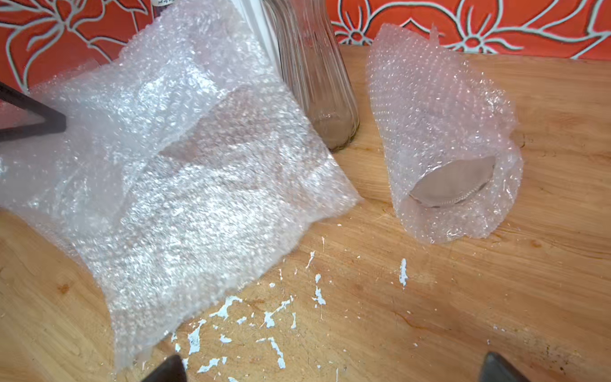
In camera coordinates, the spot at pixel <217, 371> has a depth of 293 mm.
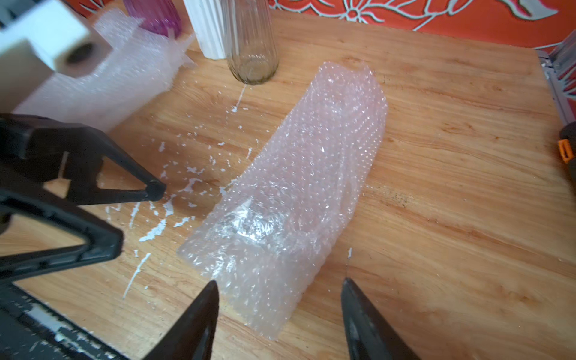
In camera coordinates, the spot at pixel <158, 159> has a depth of 333 mm.
